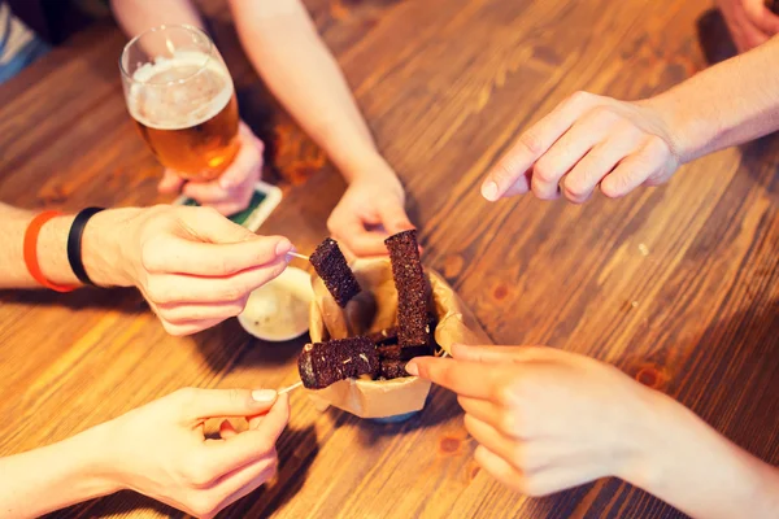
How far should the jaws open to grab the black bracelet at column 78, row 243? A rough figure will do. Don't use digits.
one centimetre
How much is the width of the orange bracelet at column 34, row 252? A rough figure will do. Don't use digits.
one centimetre
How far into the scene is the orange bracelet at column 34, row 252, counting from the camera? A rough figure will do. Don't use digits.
seventy-four centimetres
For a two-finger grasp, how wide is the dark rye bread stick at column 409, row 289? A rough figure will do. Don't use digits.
two centimetres
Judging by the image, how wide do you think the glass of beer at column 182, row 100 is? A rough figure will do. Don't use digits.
nine centimetres
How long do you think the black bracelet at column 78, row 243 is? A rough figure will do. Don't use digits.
six centimetres
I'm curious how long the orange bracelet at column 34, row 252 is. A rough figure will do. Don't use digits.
six centimetres
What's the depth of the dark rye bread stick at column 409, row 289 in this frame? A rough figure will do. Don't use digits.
sixty-three centimetres
